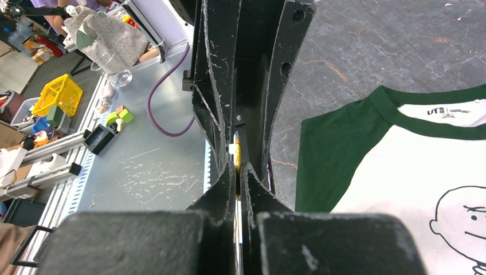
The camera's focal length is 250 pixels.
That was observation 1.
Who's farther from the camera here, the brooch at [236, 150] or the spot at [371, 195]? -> the spot at [371, 195]
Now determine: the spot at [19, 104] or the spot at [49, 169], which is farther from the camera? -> the spot at [19, 104]
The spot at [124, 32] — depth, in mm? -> approx. 805 mm
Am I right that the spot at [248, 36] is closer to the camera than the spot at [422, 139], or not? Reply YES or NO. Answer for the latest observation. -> YES
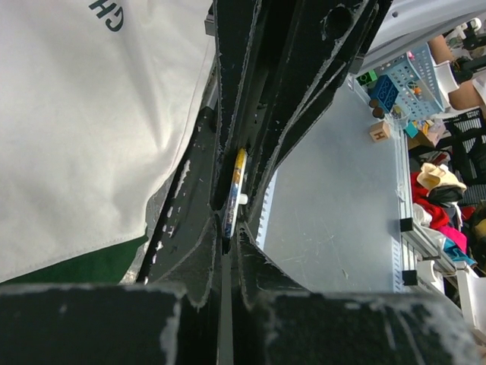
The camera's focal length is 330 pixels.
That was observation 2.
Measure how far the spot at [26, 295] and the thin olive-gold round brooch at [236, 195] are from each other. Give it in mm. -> approx. 90 mm
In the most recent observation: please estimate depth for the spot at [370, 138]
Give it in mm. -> approx. 709 mm
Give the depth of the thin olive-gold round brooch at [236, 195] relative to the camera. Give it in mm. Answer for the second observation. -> approx. 120 mm
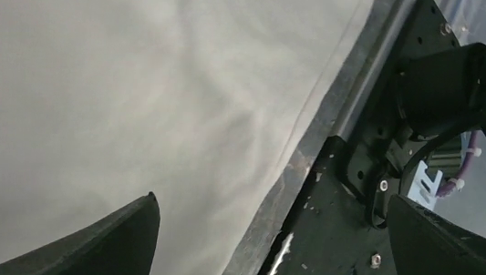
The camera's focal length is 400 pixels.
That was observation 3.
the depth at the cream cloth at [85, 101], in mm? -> approx. 181 mm
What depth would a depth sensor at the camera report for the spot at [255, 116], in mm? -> approx. 228 mm
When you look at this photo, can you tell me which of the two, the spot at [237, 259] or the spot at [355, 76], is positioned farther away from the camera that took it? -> the spot at [355, 76]
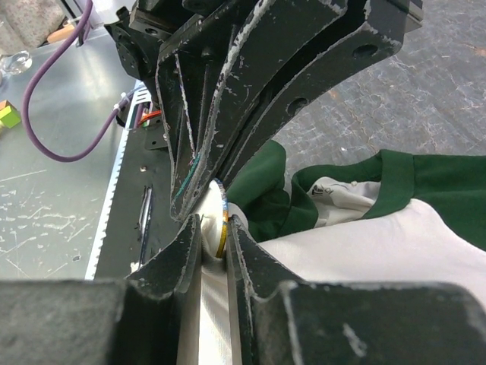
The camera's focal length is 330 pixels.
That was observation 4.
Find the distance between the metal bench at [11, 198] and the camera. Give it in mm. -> approx. 450 mm
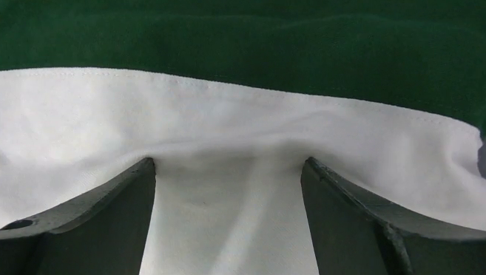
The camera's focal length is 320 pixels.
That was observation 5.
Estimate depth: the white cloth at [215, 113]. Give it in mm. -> approx. 154 mm
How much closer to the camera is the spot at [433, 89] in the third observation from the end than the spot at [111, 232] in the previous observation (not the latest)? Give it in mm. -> 105 mm
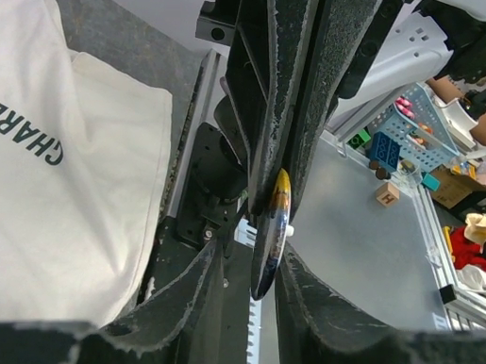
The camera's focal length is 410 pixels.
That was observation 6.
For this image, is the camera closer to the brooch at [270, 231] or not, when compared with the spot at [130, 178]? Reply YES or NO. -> YES
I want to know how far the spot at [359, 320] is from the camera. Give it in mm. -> approx. 76 mm
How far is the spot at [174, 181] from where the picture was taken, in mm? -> approx. 483 mm
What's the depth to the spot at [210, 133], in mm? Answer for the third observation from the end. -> approx. 132 mm
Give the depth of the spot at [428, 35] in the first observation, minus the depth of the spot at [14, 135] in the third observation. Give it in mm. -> 282 mm
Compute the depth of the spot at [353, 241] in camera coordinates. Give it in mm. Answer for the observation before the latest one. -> approx. 88 mm
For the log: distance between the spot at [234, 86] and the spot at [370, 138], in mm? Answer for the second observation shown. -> approx. 658 mm
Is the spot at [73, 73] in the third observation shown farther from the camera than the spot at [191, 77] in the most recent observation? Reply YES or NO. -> NO
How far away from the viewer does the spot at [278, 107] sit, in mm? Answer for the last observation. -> approx. 128 mm
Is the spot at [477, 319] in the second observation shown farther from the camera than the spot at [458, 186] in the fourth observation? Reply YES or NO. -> YES
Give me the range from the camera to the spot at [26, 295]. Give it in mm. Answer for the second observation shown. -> approx. 32 mm
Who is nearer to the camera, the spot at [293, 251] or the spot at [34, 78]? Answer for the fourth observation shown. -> the spot at [293, 251]
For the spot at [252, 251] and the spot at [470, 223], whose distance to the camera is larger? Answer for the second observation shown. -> the spot at [470, 223]
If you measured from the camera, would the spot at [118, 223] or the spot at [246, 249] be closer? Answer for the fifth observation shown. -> the spot at [118, 223]
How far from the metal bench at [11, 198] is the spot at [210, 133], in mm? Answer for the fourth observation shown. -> approx. 455 mm
